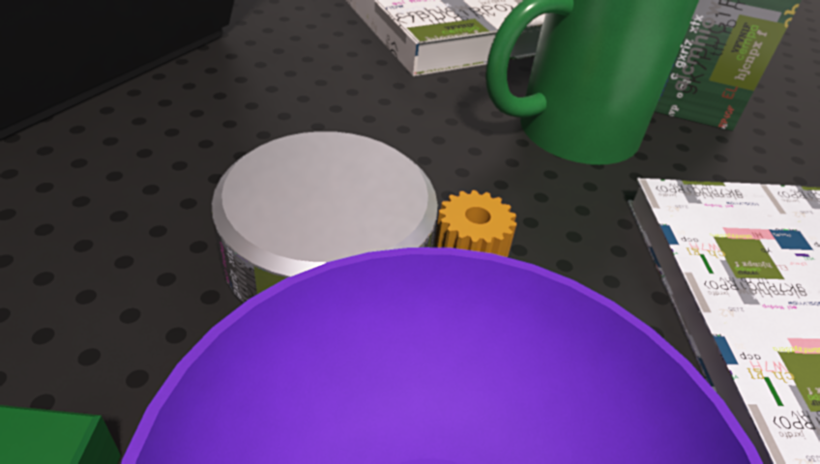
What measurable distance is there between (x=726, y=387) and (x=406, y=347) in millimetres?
115

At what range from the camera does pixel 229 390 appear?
170mm

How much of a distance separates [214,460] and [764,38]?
0.325 meters

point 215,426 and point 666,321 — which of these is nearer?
point 215,426

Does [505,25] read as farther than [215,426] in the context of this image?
Yes

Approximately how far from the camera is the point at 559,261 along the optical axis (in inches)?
10.51

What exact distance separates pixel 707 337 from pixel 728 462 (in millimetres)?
84

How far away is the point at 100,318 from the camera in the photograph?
8.87 inches

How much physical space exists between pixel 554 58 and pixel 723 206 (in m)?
0.104

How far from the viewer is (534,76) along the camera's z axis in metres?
0.321

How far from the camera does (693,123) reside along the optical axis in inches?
14.19

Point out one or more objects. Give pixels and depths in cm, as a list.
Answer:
- mug [590,72]: 29.0 cm
- can [316,207]: 22.7 cm

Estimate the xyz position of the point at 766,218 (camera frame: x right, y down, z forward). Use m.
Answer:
(0.159, -0.006, 0.277)

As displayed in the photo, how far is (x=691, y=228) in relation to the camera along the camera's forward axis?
267 mm

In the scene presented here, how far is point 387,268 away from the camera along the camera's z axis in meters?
0.190

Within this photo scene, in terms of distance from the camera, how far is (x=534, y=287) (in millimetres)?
191

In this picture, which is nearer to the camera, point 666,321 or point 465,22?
point 666,321

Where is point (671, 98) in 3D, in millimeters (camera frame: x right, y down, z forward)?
(151, -77, 356)
